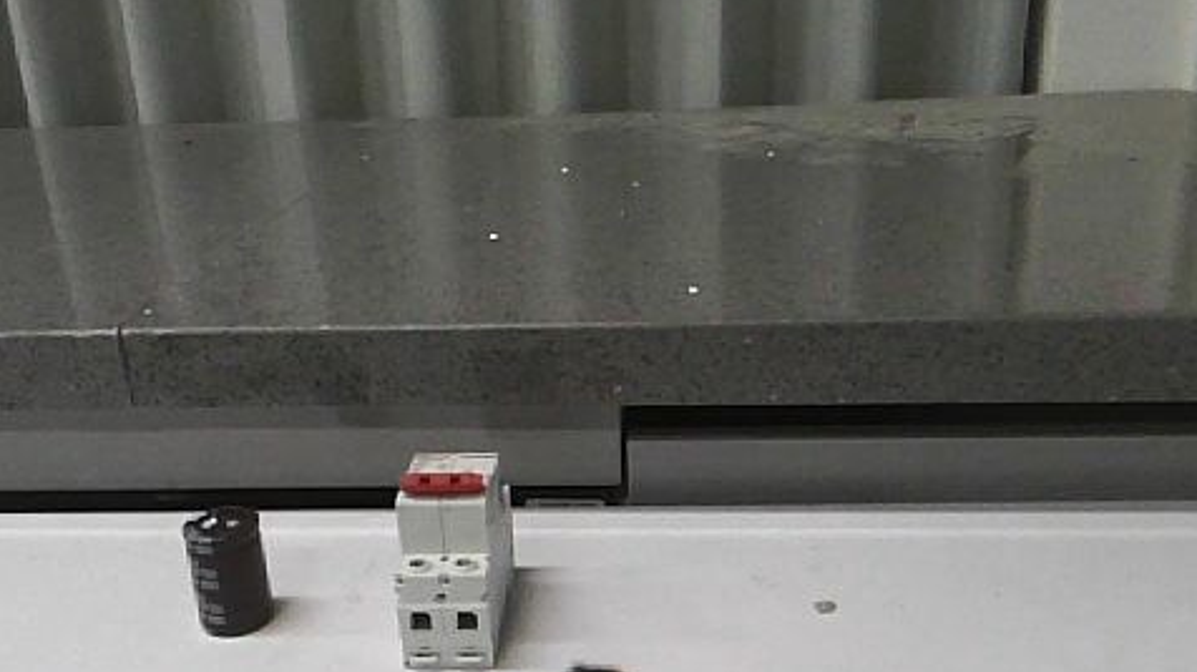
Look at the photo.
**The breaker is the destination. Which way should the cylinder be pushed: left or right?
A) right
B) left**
A)

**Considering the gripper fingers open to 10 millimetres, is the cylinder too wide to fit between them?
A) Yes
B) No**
A)

